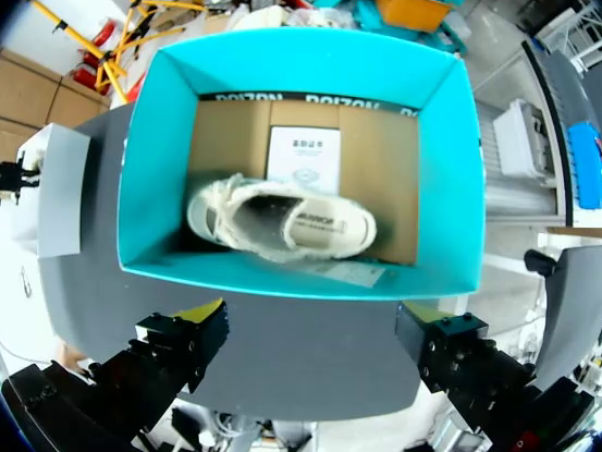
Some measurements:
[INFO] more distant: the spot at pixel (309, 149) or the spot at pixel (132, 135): the spot at pixel (309, 149)
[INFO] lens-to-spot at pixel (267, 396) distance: 35.8 cm
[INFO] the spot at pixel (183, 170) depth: 33.6 cm
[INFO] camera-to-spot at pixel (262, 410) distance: 35.9 cm
